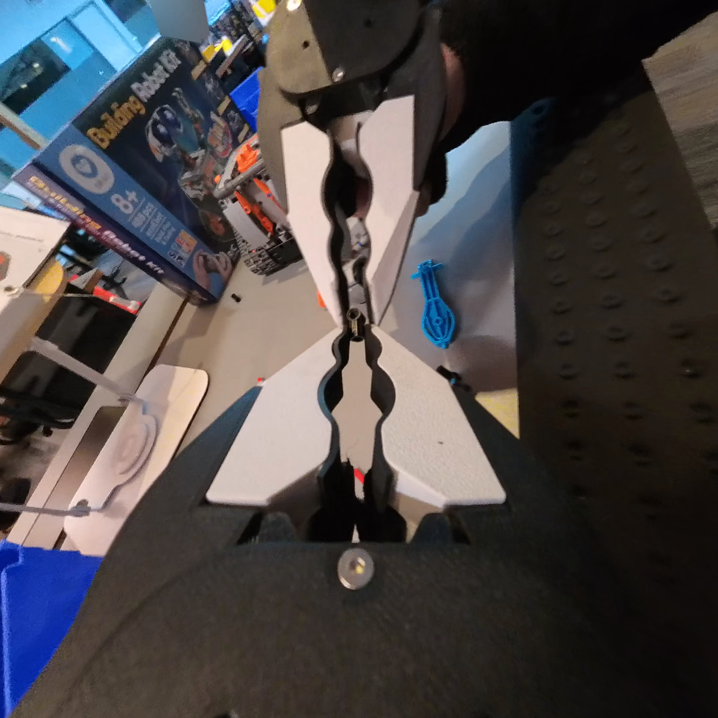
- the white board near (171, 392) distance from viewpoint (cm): 39.7
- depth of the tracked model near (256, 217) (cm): 34.7
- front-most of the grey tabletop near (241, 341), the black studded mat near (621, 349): black studded mat
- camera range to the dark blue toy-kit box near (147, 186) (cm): 37.5
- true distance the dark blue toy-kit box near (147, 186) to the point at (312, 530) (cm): 43.9
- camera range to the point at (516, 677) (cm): 3.9
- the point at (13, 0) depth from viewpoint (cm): 436.6
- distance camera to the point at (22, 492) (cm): 223.7
